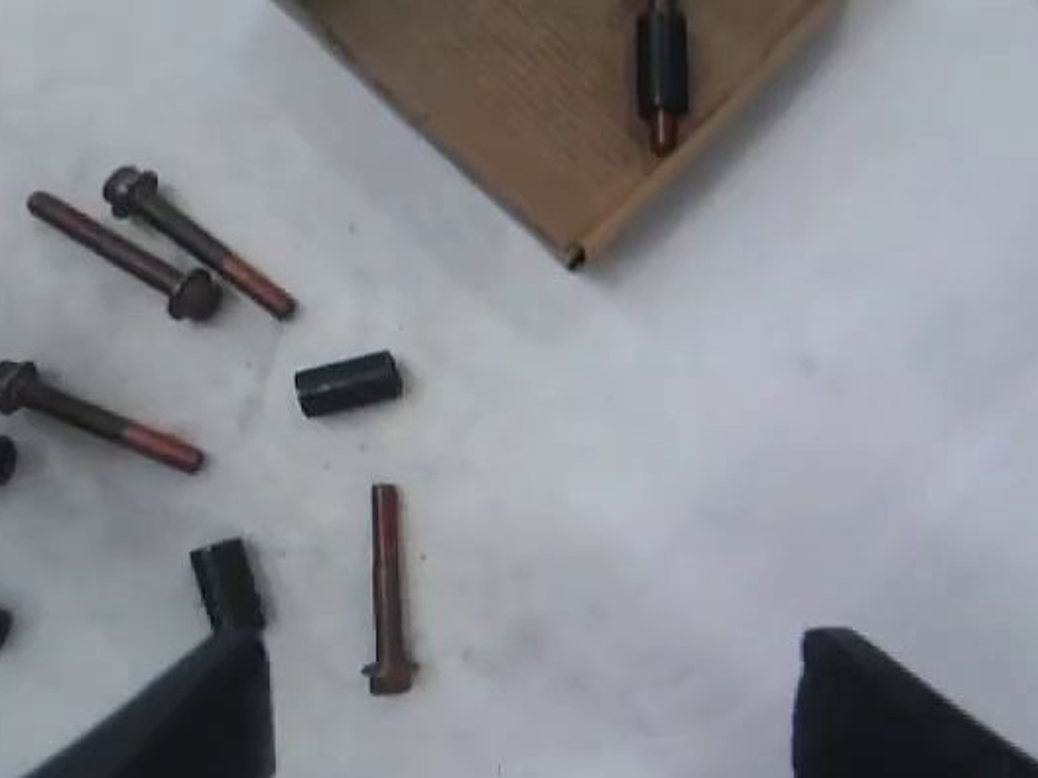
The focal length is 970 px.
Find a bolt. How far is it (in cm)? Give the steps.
Location: (389, 587)
Edges: (389, 485), (389, 696)
Size in the image = 696 − 485 = 211 px
Actual size ≈ 7.2 cm
Depth = focal length × actual size ÷ size in the image = 970 × 7.2 ÷ 211 = 33.1 cm
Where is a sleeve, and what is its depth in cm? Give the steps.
Location: (347, 381)
Edges: (297, 398), (400, 372)
Size in the image = √((400 − 297)² + (398 − 372)²) = 106 px
Actual size ≈ 3.6 cm
Depth = focal length × actual size ÷ size in the image = 970 × 3.6 ÷ 106 = 32.9 cm
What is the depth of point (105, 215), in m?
0.345
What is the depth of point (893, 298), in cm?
35.3
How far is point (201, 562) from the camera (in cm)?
32.9
